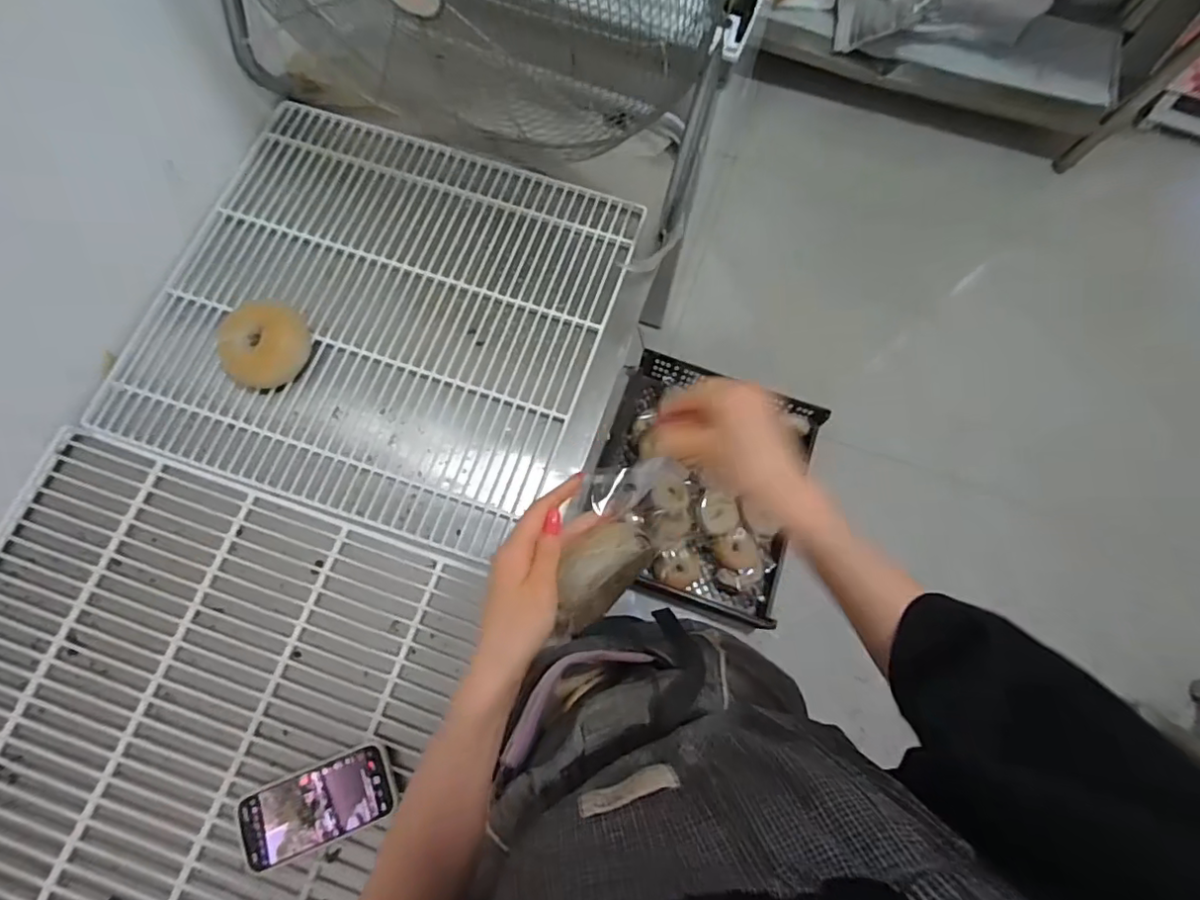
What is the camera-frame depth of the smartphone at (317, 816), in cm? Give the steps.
Edge pixels: (241, 839), (393, 774)
Actual size across the line of sight ≈ 17.2 cm
Size in the image = √((393 − 241)² + (839 − 774)²) = 165 px
Focal length ≈ 590 px
Depth = focal length × actual size / size in the image = 590 × 17.2 / 165 = 61.5 cm
